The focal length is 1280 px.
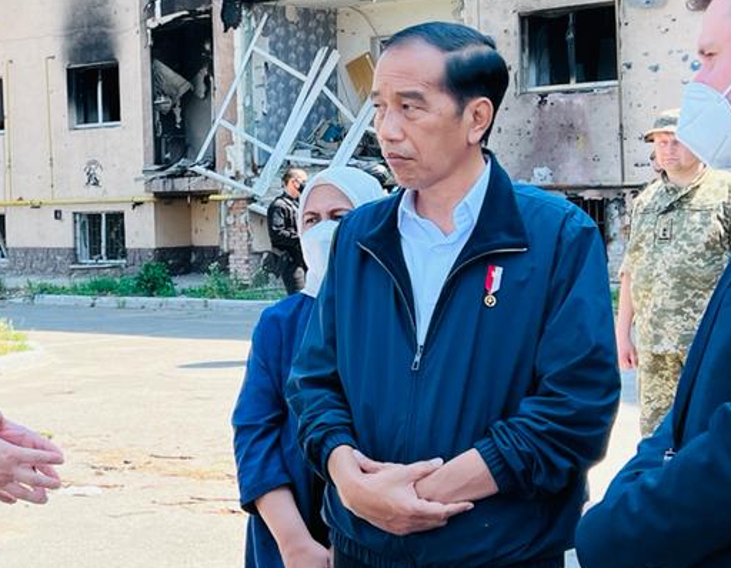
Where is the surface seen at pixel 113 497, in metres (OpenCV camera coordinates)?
(-1.50, 1.27, 7.54)

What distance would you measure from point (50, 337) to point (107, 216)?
340 inches

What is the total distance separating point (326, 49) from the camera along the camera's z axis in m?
22.3

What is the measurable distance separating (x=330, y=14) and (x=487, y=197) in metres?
20.2

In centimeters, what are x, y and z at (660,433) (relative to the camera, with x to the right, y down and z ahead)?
(57, 29, 253)

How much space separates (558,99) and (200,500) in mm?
12796

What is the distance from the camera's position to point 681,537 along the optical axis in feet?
7.16

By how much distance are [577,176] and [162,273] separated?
744 centimetres

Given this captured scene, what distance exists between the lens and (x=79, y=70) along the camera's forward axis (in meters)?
24.8

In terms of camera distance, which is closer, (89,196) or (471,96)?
(471,96)

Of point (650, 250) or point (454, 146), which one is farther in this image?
point (650, 250)

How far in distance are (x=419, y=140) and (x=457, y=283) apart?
0.37m

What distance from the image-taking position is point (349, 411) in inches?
118

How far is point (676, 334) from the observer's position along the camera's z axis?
664 centimetres

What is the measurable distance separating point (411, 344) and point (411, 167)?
44cm

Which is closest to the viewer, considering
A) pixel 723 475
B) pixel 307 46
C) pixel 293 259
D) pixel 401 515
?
pixel 723 475

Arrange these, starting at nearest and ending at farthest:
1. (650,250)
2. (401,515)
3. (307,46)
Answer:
(401,515) → (650,250) → (307,46)

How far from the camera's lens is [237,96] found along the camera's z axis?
21607mm

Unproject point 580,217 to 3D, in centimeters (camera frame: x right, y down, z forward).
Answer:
(51, -16, 307)

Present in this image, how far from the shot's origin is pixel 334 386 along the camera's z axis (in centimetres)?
306

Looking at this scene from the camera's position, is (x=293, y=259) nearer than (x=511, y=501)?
No

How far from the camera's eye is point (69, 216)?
24.9 metres

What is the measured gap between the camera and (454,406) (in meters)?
2.83
